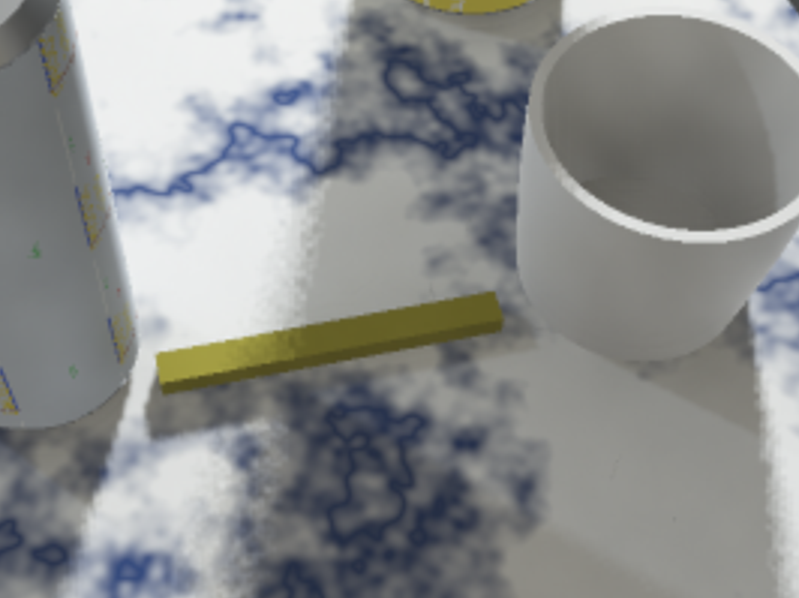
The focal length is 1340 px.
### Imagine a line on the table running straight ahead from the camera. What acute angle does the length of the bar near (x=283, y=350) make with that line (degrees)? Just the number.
71

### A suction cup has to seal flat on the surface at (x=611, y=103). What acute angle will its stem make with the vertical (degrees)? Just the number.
85

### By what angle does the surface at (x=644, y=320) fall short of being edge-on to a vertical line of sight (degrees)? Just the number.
6

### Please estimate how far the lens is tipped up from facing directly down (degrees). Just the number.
33

